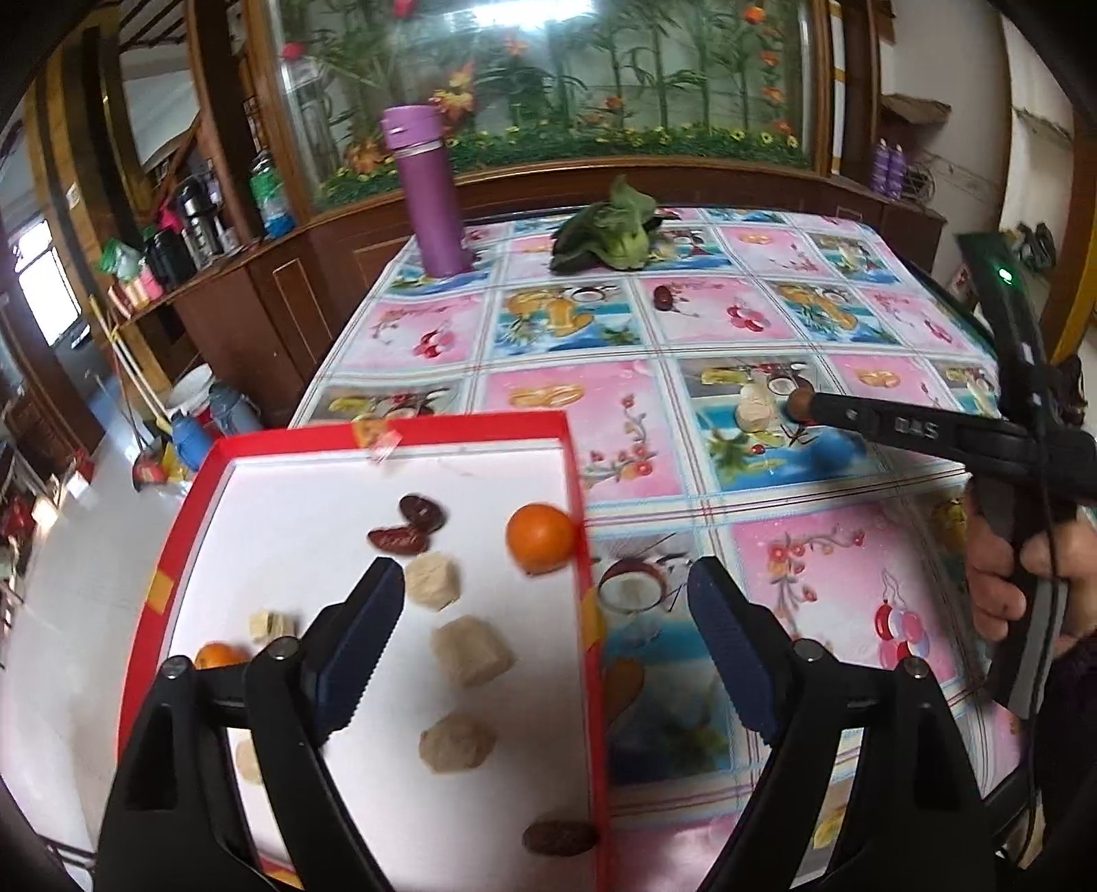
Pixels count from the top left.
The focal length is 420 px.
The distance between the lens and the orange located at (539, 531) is 19 centimeters.
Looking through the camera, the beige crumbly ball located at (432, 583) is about 18 centimeters away.
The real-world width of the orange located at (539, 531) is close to 3 centimeters.
